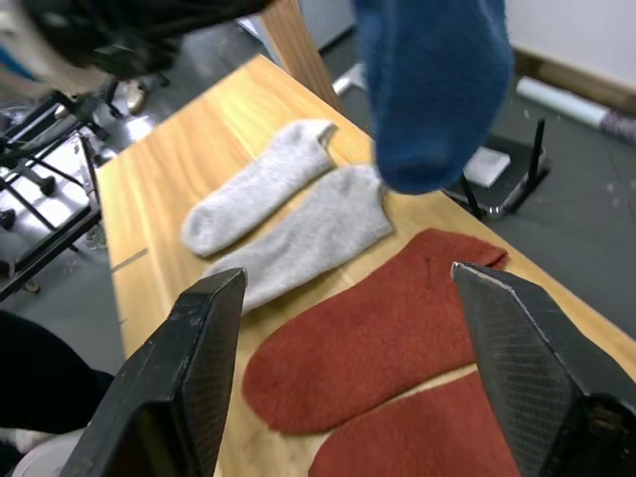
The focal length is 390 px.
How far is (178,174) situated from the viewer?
1.570 feet

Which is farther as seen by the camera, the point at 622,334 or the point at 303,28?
the point at 303,28

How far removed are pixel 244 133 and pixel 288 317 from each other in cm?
26.3

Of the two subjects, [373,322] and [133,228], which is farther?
[133,228]

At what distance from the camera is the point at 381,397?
0.759ft

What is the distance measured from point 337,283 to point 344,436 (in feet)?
0.351

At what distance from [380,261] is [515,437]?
21.8 centimetres

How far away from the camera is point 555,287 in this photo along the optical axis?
0.229m

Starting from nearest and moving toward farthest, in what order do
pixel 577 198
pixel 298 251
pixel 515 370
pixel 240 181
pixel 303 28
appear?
pixel 515 370, pixel 298 251, pixel 240 181, pixel 303 28, pixel 577 198

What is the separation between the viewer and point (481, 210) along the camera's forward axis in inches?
38.04

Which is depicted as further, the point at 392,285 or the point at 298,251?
the point at 298,251

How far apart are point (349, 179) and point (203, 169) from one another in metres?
0.204

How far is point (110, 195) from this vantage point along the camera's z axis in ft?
1.695

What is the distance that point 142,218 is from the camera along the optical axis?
0.454 m

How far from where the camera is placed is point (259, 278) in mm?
315

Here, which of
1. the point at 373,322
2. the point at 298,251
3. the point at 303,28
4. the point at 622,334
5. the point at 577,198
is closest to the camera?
the point at 622,334

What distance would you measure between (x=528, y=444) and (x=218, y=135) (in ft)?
1.586

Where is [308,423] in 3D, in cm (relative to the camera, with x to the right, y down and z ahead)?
(-0.6, 11.7, 23.9)

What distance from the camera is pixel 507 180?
0.963 meters

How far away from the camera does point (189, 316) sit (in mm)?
73

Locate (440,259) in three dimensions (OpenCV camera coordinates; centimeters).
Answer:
(8.3, 1.7, 26.2)

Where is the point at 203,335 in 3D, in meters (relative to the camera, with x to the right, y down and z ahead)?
(-0.020, 0.018, 0.069)

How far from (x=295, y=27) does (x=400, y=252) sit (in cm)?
34.7
